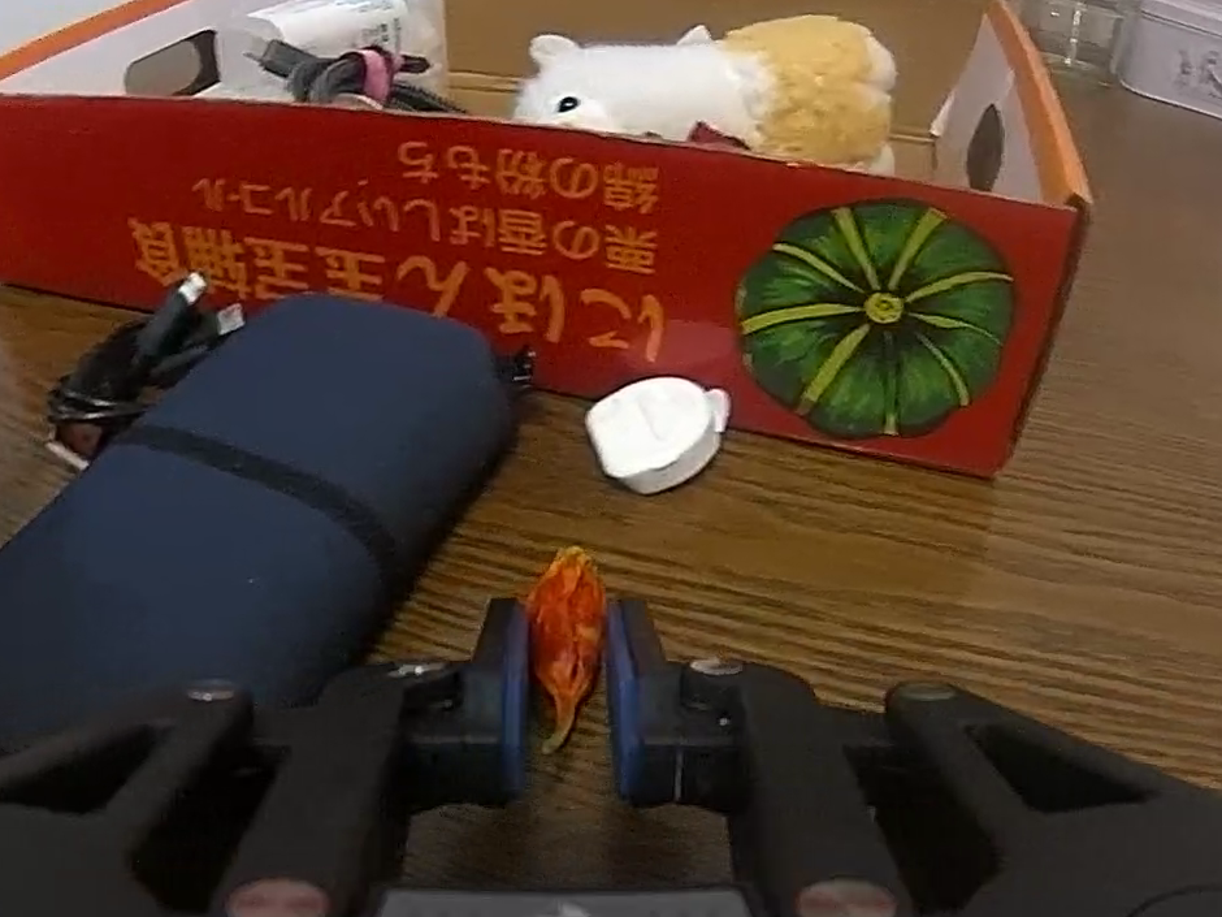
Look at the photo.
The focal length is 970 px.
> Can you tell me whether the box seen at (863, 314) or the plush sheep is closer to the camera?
box
